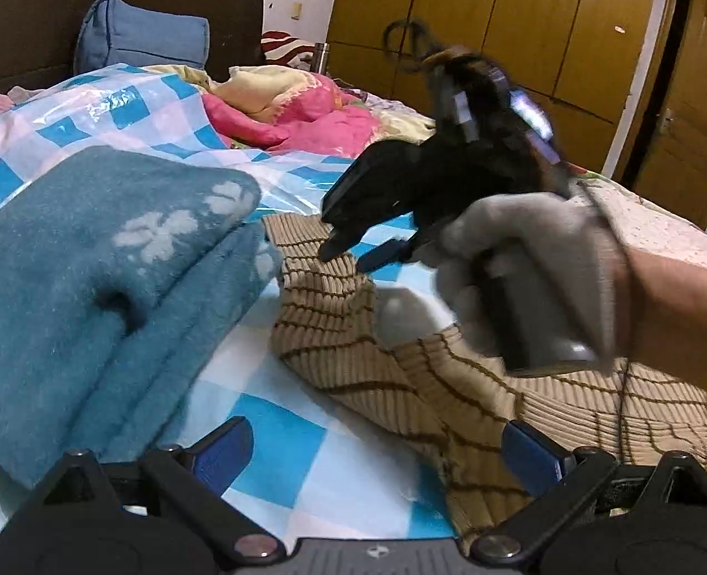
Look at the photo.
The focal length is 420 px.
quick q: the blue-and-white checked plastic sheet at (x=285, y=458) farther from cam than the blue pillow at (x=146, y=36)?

No.

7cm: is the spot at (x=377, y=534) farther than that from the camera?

Yes.

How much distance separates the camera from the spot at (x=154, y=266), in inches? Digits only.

7.7

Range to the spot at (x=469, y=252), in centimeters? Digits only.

19.5

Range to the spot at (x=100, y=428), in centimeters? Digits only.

14.4

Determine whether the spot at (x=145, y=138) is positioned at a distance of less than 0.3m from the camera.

No.

